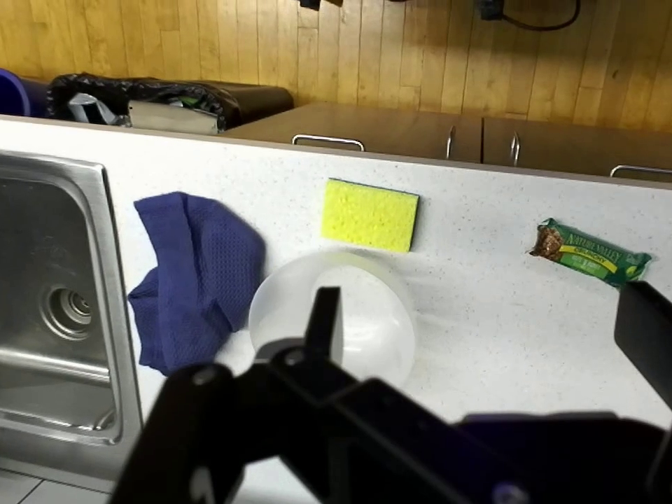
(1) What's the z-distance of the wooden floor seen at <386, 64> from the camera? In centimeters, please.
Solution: 137.3 cm, roughly.
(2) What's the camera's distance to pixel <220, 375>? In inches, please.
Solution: Depth: 4.4 in.
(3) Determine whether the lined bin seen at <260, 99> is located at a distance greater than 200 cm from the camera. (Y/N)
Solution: N
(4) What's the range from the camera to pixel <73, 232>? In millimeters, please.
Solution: 825 mm, roughly.
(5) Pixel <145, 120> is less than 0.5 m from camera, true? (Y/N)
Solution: N
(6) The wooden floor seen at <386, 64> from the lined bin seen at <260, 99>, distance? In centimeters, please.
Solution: 36.3 cm or so.
